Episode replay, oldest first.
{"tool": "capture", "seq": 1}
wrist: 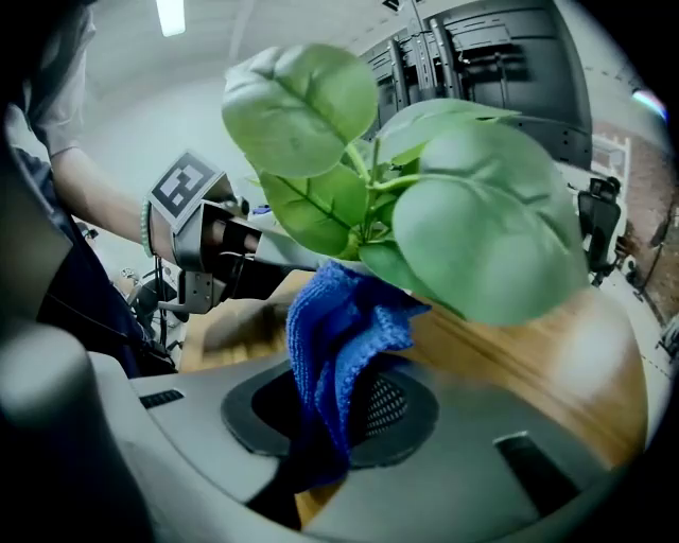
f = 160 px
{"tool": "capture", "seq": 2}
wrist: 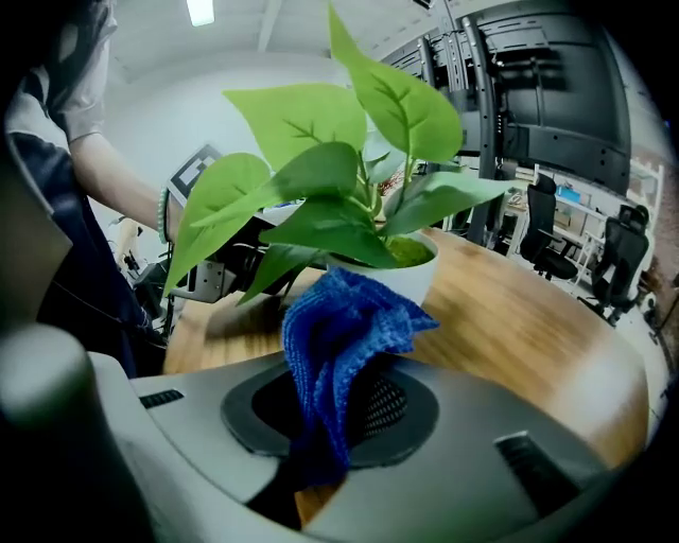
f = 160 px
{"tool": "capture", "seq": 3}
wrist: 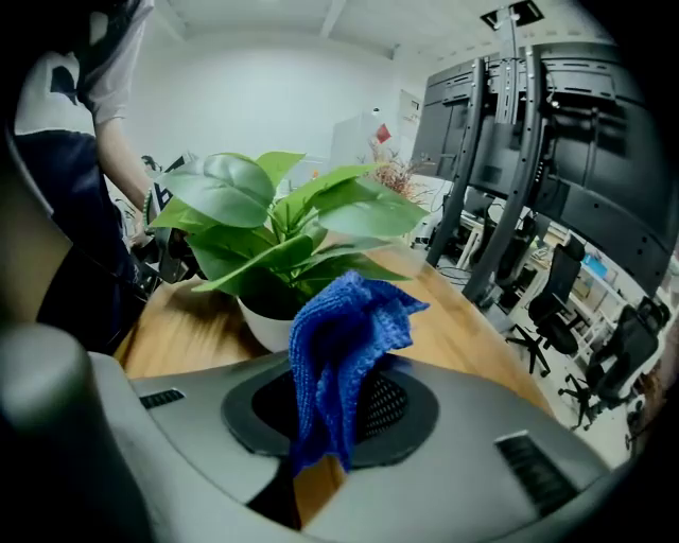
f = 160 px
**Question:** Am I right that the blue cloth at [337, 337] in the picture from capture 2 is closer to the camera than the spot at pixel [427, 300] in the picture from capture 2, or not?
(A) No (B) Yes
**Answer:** (B) Yes

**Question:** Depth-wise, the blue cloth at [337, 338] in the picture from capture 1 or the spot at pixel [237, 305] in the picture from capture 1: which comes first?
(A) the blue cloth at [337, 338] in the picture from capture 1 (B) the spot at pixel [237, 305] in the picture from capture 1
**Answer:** (A) the blue cloth at [337, 338] in the picture from capture 1

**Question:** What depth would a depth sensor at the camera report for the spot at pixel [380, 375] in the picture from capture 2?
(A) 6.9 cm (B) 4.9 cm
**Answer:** (A) 6.9 cm

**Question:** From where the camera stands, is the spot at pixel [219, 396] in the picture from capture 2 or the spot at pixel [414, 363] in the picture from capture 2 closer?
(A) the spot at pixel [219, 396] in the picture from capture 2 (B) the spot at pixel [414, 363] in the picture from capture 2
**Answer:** (A) the spot at pixel [219, 396] in the picture from capture 2

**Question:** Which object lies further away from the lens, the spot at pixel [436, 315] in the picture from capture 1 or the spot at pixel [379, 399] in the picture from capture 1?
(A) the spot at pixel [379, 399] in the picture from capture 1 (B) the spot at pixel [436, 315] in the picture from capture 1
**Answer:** (B) the spot at pixel [436, 315] in the picture from capture 1

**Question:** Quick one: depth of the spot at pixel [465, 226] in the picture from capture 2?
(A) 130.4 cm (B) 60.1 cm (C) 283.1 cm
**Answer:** (A) 130.4 cm

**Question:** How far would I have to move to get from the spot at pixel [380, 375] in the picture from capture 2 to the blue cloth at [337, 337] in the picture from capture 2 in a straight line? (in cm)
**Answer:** 2.9 cm

